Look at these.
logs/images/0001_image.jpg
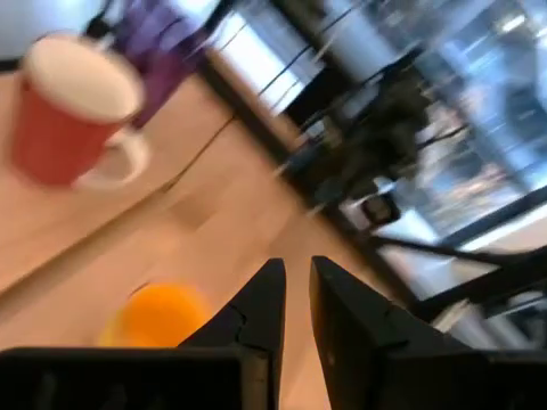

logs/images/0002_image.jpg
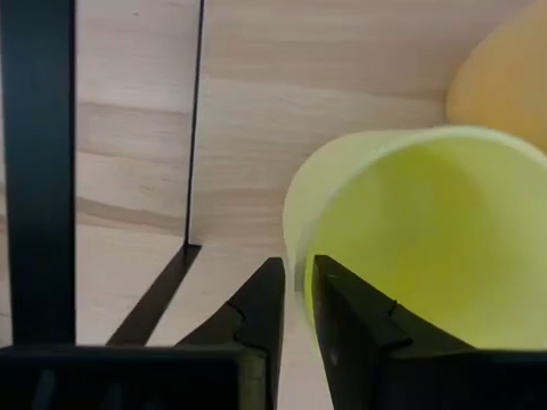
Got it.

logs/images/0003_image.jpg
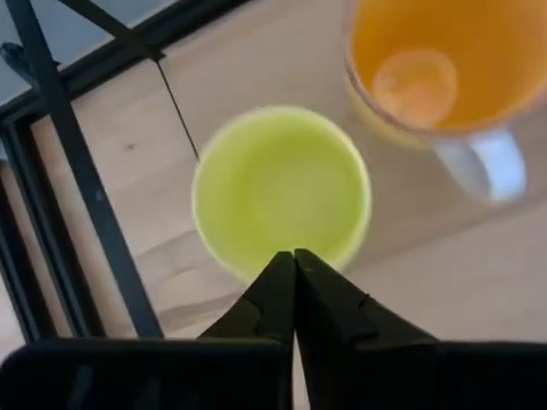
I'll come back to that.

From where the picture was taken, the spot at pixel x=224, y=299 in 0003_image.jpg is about 307 millimeters away.
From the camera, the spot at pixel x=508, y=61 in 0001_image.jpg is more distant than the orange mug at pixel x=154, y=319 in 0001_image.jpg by 1554 millimeters.
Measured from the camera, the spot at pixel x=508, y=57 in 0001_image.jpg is 1907 millimeters away.
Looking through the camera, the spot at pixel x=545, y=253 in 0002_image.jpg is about 118 millimeters away.
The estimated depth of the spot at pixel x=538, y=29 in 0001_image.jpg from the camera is 1825 millimeters.
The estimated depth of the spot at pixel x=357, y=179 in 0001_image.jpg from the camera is 515 millimeters.
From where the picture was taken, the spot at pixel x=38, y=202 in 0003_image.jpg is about 332 millimeters away.
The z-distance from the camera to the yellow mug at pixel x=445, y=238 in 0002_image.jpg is 153 millimeters.
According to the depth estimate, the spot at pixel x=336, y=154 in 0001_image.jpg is 533 millimeters from the camera.
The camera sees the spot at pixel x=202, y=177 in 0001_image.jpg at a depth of 564 millimeters.
